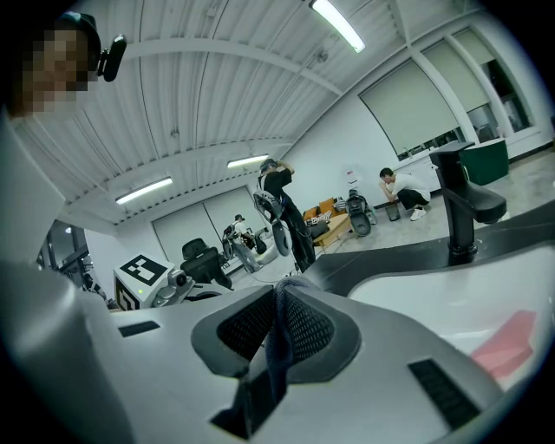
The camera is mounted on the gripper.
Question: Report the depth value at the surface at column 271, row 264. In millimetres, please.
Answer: Estimated at 3016 millimetres.

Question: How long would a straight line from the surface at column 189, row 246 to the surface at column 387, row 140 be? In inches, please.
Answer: Approximately 157.0 inches.

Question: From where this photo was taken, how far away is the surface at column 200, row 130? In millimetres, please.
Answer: Somewhere near 1815 millimetres.

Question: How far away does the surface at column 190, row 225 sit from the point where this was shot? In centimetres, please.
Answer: Estimated at 369.9 centimetres.

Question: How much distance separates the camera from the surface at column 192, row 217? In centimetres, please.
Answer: Around 375.9 centimetres.

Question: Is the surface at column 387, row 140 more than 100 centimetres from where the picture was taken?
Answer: yes

